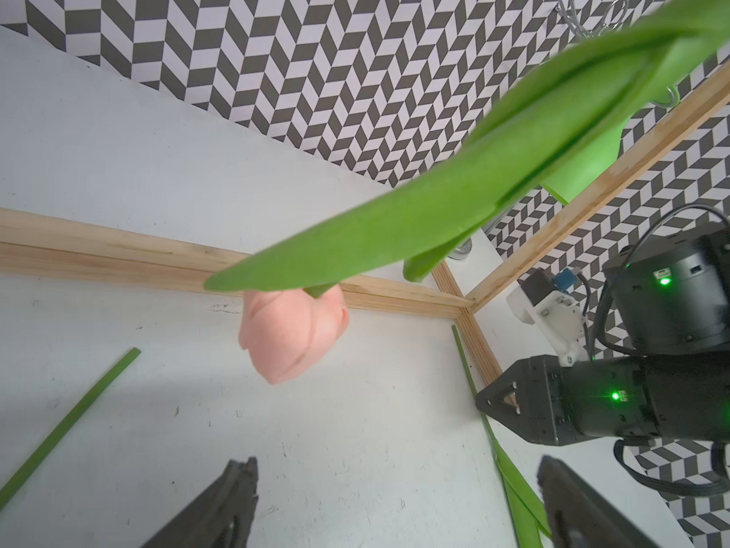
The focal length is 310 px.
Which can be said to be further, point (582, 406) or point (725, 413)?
point (582, 406)

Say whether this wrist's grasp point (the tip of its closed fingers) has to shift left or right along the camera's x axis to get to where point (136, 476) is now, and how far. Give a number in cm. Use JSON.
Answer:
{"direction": "left", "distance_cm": 12.5}

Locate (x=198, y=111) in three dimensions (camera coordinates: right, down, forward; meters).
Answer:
(-0.207, -0.189, 0.408)

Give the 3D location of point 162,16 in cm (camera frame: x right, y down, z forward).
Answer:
(-20.8, -24.8, 34.6)

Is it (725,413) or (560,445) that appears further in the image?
(560,445)

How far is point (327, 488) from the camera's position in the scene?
0.666 feet

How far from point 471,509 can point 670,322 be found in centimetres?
20.4

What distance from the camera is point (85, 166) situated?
26.8 centimetres

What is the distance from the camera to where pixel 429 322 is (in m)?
0.391

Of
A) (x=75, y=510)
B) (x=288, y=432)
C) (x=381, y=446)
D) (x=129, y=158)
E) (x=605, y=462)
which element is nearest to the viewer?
(x=75, y=510)

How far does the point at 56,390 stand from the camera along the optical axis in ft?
0.550

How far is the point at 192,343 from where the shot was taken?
0.220 metres

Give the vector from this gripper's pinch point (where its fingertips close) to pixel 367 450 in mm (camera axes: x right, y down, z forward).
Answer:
(-3, 75, 144)

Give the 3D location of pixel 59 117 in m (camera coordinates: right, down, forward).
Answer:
(-0.263, -0.125, 0.289)

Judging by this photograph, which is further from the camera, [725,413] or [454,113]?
[454,113]

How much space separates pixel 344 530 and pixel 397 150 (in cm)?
51.4

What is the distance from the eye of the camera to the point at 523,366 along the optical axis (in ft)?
0.840

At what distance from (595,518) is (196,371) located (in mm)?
220

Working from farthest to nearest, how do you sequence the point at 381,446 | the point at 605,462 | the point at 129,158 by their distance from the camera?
the point at 605,462 → the point at 129,158 → the point at 381,446

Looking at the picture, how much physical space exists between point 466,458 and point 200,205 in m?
0.344

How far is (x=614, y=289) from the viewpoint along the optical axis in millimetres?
190

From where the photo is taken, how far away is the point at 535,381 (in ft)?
0.777

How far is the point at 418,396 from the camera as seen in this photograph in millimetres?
301

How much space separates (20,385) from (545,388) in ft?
1.070

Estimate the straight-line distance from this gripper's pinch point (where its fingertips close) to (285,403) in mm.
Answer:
153

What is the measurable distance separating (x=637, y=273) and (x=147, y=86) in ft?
1.657

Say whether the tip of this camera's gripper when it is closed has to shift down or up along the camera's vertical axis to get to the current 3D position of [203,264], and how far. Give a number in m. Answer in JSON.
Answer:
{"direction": "up", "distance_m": 0.062}
